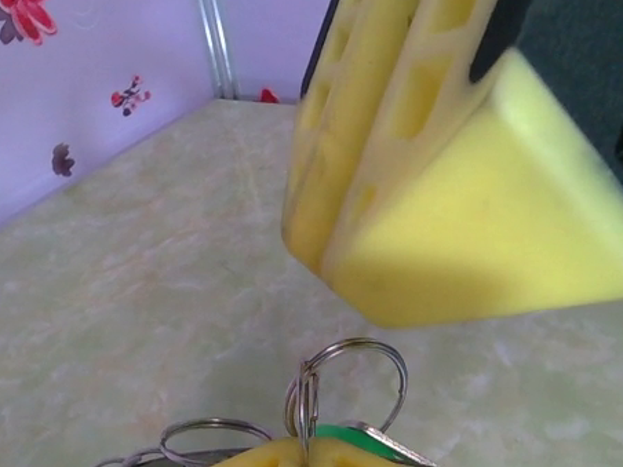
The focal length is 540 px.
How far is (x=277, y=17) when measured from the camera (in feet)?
2.648

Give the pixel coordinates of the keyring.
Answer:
(308, 401)

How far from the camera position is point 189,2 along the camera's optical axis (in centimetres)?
82.2

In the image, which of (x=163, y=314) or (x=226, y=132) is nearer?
(x=163, y=314)

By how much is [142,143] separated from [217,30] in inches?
9.20

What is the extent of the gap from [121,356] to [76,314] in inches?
3.07

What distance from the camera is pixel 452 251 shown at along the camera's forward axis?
0.066 meters

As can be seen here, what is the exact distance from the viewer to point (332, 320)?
406 mm

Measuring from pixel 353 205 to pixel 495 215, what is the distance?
2.1 centimetres

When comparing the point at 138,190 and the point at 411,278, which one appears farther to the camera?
the point at 138,190

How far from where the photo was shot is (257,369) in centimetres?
37.3

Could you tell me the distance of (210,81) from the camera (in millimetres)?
886

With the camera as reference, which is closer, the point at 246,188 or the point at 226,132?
the point at 246,188

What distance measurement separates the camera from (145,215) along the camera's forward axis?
0.580 m

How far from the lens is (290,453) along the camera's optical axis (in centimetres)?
8.2

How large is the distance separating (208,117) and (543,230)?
787 mm

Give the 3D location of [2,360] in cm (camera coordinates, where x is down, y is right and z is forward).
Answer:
(9.9, -24.3, 41.2)

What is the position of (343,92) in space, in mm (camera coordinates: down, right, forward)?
(-24, 6, 96)
